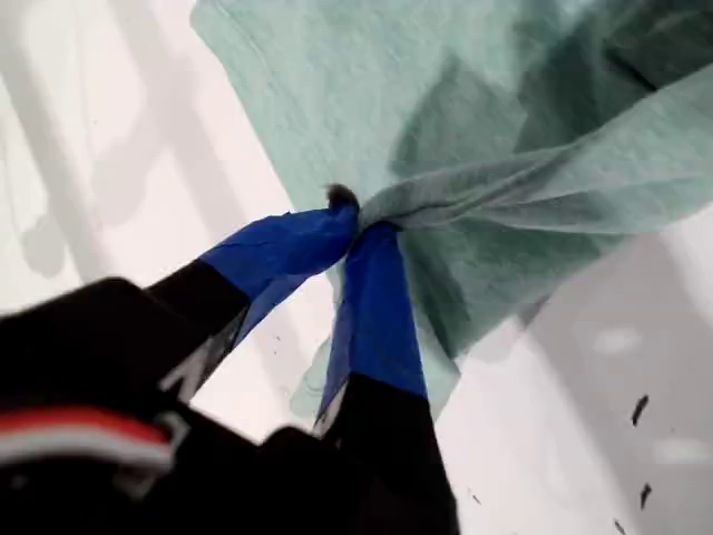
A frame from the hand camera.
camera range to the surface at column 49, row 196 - 0.452 metres
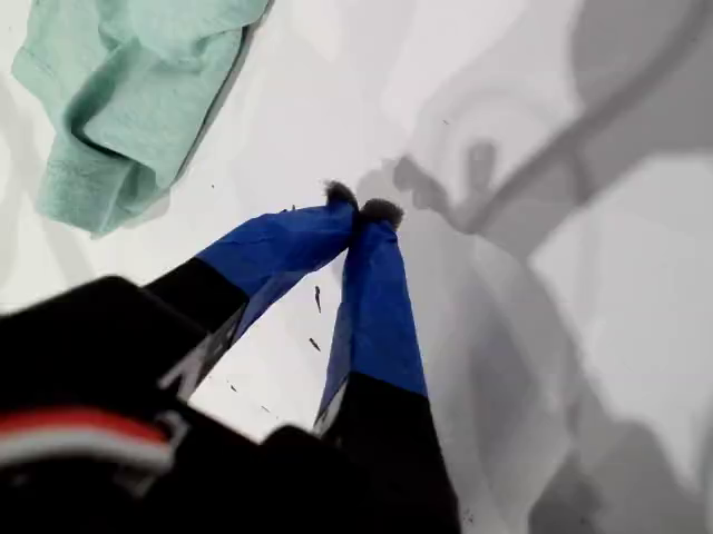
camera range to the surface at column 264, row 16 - 0.229 metres
